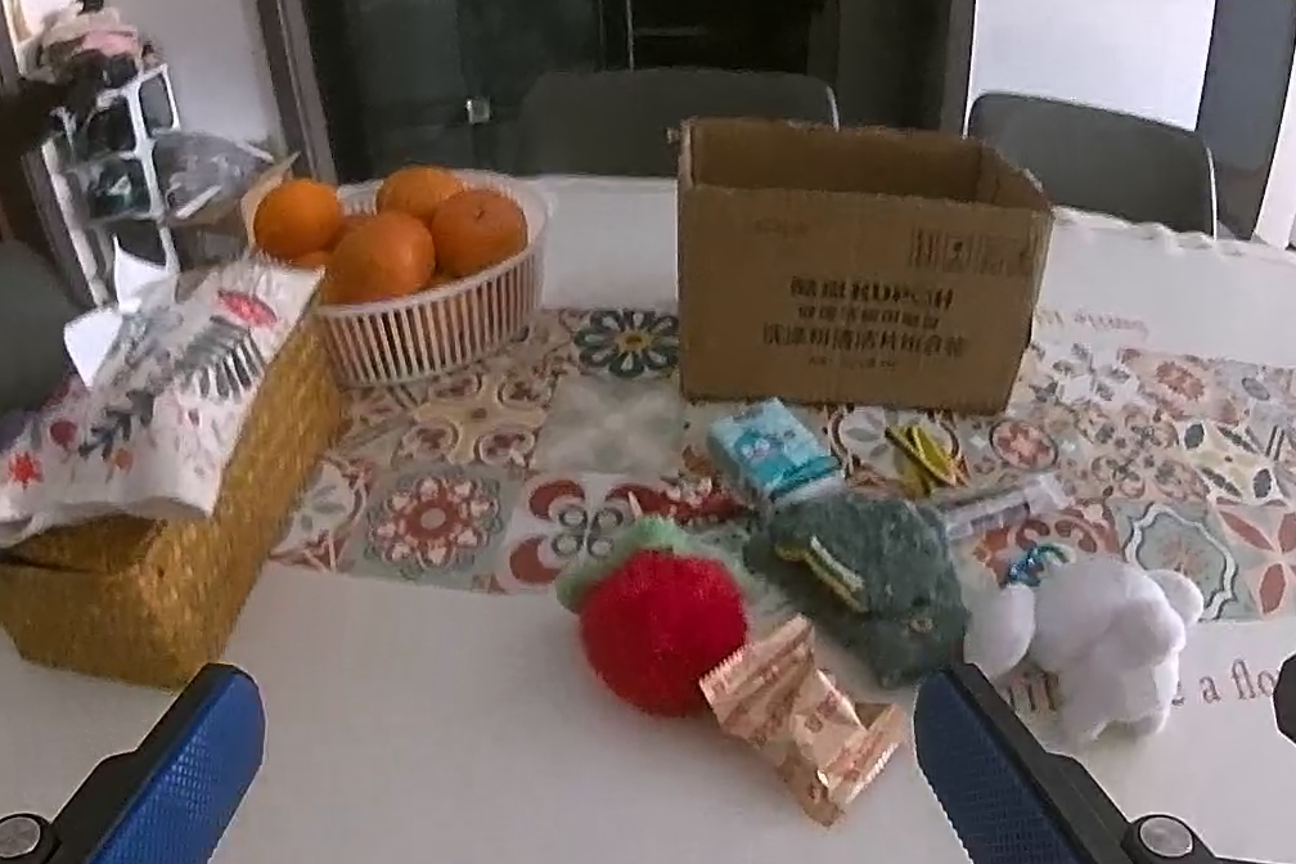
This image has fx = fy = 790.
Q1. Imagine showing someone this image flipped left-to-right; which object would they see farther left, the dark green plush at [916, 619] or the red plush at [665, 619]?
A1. the dark green plush

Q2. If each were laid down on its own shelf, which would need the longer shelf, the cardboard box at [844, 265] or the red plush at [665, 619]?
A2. the cardboard box

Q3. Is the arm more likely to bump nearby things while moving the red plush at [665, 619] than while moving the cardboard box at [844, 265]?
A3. no

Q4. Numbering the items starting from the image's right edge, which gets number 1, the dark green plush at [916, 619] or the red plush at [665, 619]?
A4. the dark green plush

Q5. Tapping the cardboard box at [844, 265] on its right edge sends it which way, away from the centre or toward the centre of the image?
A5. toward the centre

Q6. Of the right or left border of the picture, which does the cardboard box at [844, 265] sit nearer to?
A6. right

